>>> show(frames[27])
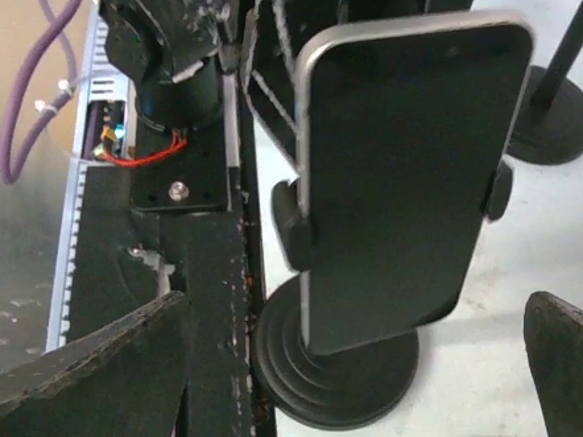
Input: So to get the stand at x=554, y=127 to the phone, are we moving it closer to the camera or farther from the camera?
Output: closer
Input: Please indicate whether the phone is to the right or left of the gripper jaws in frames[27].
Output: right
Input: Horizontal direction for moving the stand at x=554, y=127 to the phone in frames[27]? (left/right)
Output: left
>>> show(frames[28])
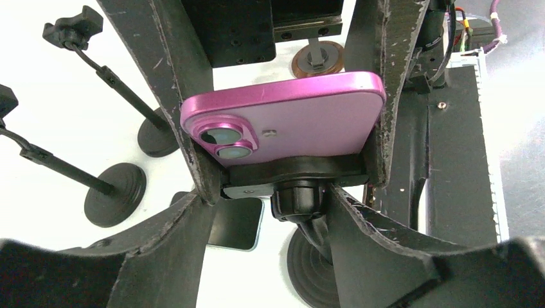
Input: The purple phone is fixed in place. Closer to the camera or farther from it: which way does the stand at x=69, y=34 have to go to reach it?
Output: closer
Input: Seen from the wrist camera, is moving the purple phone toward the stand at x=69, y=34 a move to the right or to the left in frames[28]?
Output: left
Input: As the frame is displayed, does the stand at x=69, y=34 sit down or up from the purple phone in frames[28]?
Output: up
